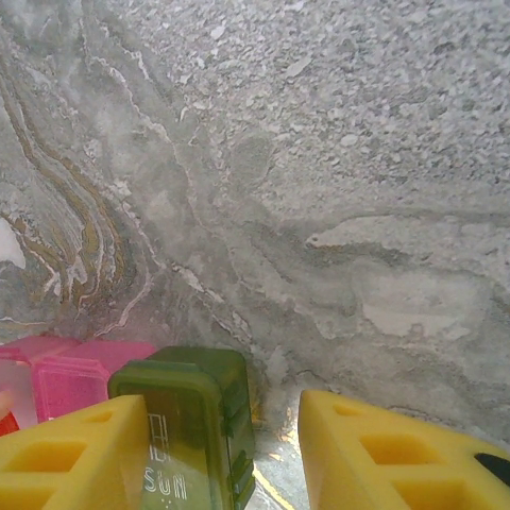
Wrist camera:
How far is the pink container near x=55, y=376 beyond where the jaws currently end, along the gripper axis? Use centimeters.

1.6 cm.

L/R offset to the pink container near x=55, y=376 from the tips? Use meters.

Just about 0.044 m left.

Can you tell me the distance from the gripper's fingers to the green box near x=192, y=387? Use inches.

I'd put it at 0.4 in.

